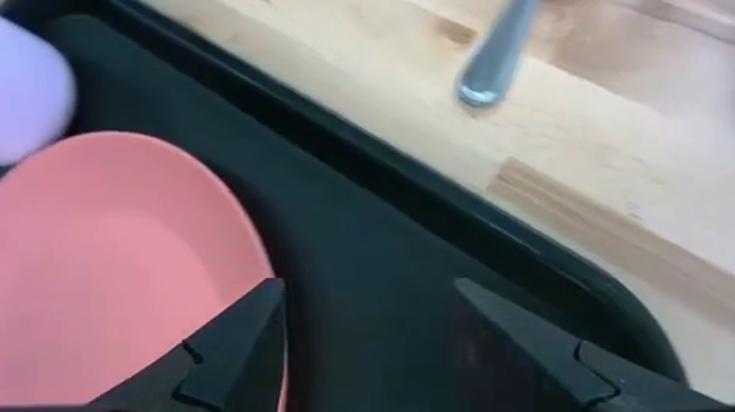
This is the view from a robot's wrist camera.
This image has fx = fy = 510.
the spoon at <484, 83> relative to gripper:
6.1 centimeters right, 3.2 centimeters up, 14.6 centimeters forward.
